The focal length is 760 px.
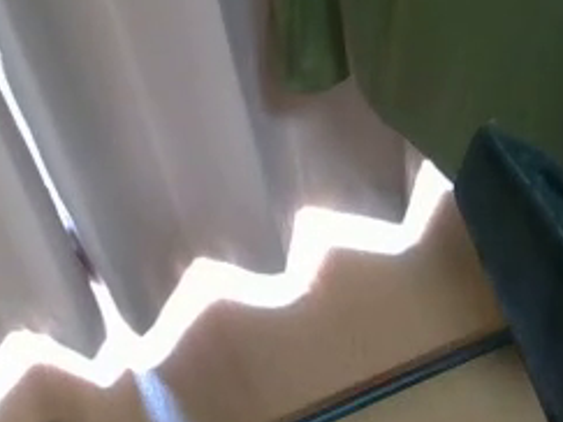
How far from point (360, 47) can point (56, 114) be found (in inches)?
11.00

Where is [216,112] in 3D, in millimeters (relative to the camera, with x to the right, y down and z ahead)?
(-66, -97, 737)

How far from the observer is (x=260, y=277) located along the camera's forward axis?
958 millimetres

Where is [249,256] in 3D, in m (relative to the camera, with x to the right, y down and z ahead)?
(-0.043, 0.055, 0.937)

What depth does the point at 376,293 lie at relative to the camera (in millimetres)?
953

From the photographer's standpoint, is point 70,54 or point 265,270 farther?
point 265,270

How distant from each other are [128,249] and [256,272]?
0.19 metres

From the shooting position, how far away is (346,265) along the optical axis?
97.9 centimetres

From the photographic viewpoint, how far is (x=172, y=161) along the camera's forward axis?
2.619 feet

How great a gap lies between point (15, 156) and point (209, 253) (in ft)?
1.11

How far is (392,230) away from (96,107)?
45.0 centimetres

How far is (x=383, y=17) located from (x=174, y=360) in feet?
1.58

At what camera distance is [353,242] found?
38.97 inches

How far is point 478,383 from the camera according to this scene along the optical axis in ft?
2.89

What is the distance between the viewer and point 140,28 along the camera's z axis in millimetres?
656

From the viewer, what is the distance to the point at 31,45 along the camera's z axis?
0.59 m

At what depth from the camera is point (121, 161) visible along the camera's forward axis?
0.75m

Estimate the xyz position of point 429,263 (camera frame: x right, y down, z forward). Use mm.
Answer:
(174, 62, 972)

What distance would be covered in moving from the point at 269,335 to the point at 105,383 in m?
0.21

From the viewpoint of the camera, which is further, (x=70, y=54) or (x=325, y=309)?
(x=325, y=309)
